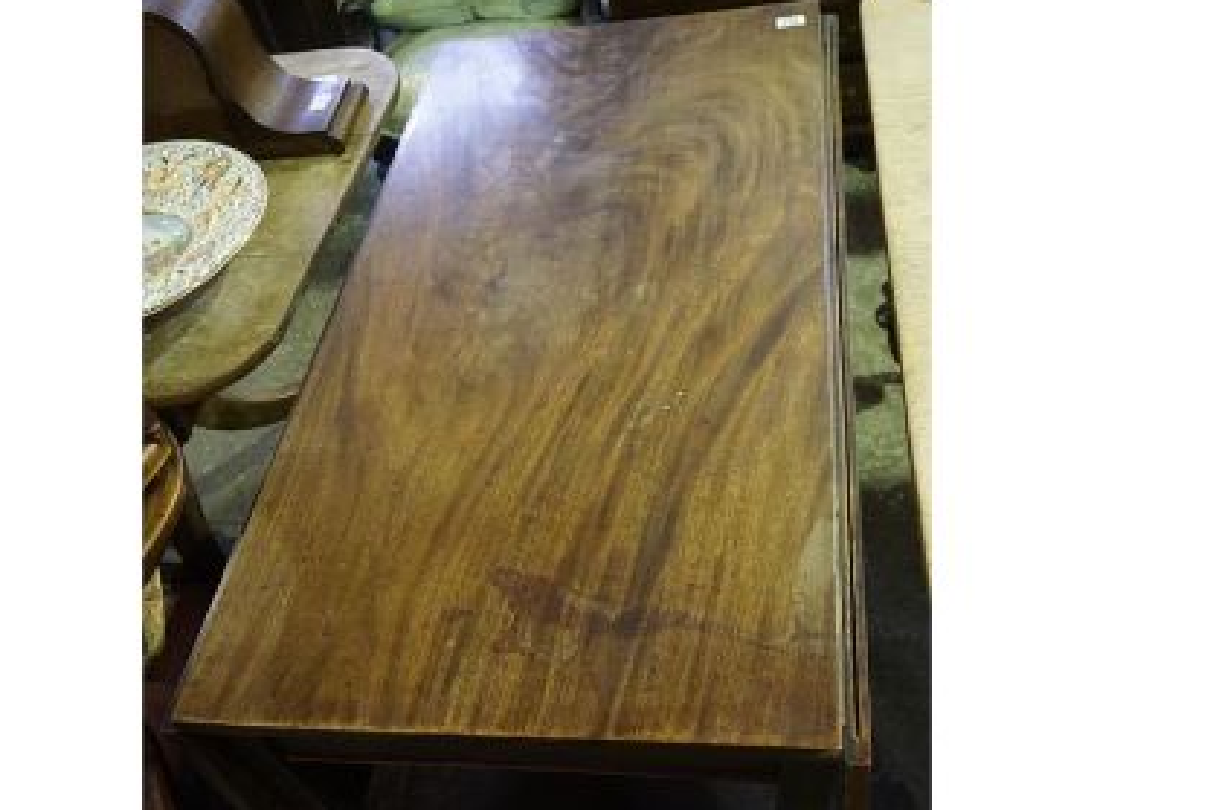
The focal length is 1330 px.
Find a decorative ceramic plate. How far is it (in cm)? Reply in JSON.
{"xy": [195, 216], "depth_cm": 202.7}
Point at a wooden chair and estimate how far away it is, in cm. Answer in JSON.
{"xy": [178, 791], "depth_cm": 189.9}
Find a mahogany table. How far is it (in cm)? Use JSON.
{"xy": [567, 457], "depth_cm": 166.0}
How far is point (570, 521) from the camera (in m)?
1.590
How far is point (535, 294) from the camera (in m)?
1.899
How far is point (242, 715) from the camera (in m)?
1.499
